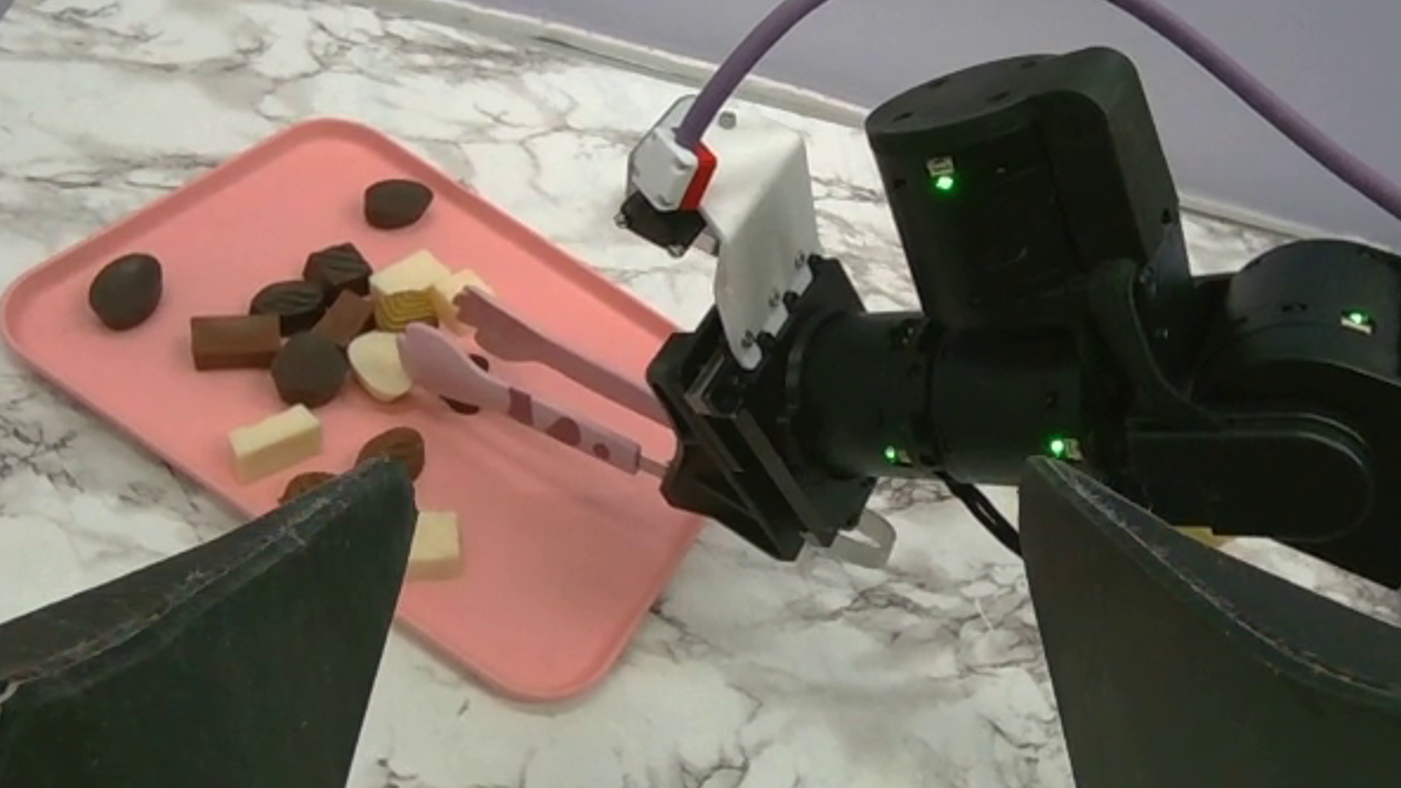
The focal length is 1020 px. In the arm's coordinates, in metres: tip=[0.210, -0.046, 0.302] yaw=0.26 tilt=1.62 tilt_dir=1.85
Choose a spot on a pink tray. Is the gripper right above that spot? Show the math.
Pink tray: at (574, 541)
Spot straight below the gripper: below the picture
Error right in the picture ~ 0.025 m
Error up in the picture ~ 0.170 m
Picture right, in the arm's axes = (cos(yaw), sin(yaw)) = (cos(0.26), sin(0.26)) = (0.966, 0.257)
Picture up, in the arm's axes = (-sin(yaw), cos(yaw)) = (-0.257, 0.966)
Move = error right * picture right + error up * picture up = 0.025 * (0.966, 0.257) + 0.170 * (-0.257, 0.966) = (-0.020, 0.171) m
New position = tip + move = (0.210, -0.046) + (-0.020, 0.171) = (0.190, 0.125) m
Length of the move = sqrt((-0.020)**2 + 0.171**2) = 0.172 m
Lined up (within 0.02 m)? 0.172 >= 0.02, so no
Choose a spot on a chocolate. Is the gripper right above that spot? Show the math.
Chocolate: at (234, 340)
Spot straight below the gripper: below the picture
Error right in the picture ~ -0.140 m
Error up in the picture ~ 0.225 m
Picture right, in the arm's axes = (cos(yaw), sin(yaw)) = (cos(0.26), sin(0.26)) = (0.966, 0.257)
Picture up, in the arm's axes = (-sin(yaw), cos(yaw)) = (-0.257, 0.966)
Move = error right * picture right + error up * picture up = -0.140 * (0.966, 0.257) + 0.225 * (-0.257, 0.966) = (-0.193, 0.181) m
New position = tip + move = (0.210, -0.046) + (-0.193, 0.181) = (0.017, 0.135) m
Length of the move = sqrt((-0.193)**2 + 0.181**2) = 0.265 m
Lined up (within 0.02 m)? 0.265 >= 0.02, so no
